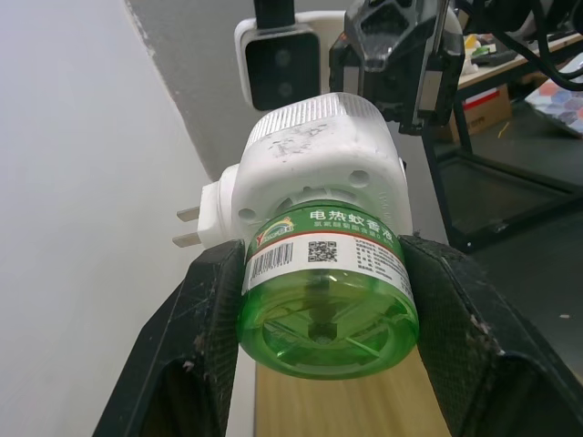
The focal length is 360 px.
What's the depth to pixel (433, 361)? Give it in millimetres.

75

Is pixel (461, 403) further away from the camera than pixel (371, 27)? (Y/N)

N

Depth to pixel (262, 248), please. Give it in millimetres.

83

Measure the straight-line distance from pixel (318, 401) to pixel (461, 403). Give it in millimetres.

347

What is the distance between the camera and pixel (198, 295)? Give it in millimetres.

68

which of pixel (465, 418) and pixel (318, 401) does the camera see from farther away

pixel (318, 401)

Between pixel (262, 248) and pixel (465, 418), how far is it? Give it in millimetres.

52

